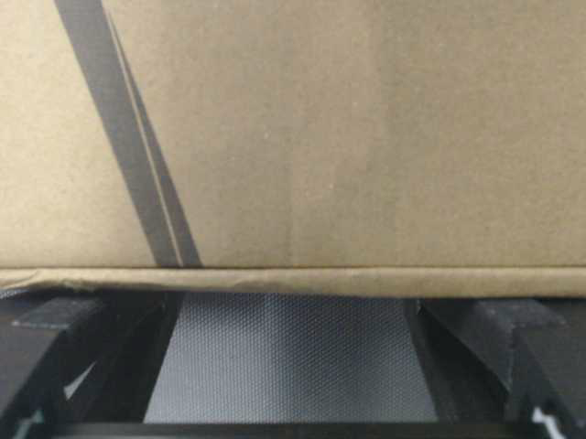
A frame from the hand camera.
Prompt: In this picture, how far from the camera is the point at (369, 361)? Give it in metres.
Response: About 0.17 metres

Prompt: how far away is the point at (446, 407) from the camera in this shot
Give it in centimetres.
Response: About 12 centimetres

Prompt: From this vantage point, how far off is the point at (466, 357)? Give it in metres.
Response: About 0.12 metres

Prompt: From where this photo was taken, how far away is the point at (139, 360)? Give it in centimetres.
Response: About 12 centimetres

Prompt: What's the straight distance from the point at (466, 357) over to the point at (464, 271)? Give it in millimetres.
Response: About 38 millimetres

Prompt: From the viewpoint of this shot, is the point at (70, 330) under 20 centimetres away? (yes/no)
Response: Yes

